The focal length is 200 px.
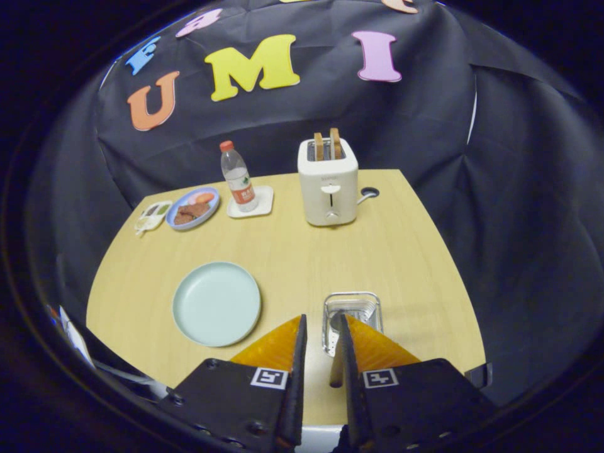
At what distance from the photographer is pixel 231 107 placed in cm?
59.1

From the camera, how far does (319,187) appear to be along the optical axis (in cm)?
39.5

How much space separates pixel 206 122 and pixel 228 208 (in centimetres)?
44.4

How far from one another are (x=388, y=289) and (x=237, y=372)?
33.1 cm

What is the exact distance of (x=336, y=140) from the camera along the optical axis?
1.312 ft

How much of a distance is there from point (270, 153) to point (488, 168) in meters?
0.84

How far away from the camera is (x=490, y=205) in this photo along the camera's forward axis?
500 mm

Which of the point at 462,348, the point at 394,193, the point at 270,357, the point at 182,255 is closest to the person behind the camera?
the point at 270,357

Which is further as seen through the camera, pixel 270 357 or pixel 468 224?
pixel 468 224

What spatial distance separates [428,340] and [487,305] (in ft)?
2.06

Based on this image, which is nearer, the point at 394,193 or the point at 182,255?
the point at 182,255

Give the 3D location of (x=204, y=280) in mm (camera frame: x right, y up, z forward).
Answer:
(-219, -132, 395)

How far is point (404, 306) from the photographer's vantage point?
0.29 metres

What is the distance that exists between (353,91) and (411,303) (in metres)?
0.74

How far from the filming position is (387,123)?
0.61 metres

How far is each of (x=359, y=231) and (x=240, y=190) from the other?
32.5 centimetres

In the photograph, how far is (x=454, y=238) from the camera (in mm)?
757

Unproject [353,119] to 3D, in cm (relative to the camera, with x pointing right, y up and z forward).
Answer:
(17.3, 45.0, 62.0)

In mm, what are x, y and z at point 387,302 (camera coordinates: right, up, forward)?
(144, -153, 306)

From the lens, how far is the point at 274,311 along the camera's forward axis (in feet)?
1.09

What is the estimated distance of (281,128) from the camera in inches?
26.02

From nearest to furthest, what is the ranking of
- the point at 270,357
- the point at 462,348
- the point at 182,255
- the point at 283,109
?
the point at 270,357
the point at 462,348
the point at 182,255
the point at 283,109

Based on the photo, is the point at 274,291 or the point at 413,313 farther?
the point at 274,291
